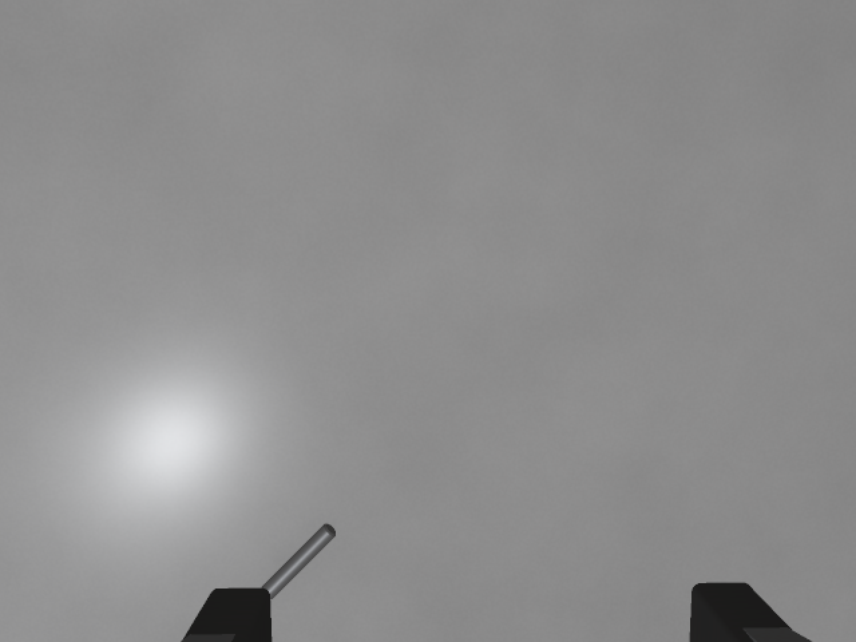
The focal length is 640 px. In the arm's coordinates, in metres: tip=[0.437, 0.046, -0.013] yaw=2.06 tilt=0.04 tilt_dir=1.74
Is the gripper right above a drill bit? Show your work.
Drill bit: pixel (300, 559)
Where the gripper would land: (453, 491)
Gap right in the picture ≈ -0.038 m
Gap up in the picture ≈ -0.015 m
Picture right, in the arm's axes = (cos(yaw), sin(yaw)) = (cos(2.06), sin(2.06)) = (-0.470, 0.883)
Picture up, in the arm's axes = (-sin(yaw), cos(yaw)) = (-0.883, -0.470)
Move = gap right × picture right + gap up × picture up = -0.038 × (-0.470, 0.883) + (-0.015) × (-0.883, -0.470) = (0.031, -0.027) m
Target = tip + move = (0.437, 0.046) + (0.031, -0.027) = (0.468, 0.019) m
Distance to move = √(0.031² + (-0.027)²) = 0.041 m
Lined up (within 0.02 m)? 0.041 ≥ 0.02, so no
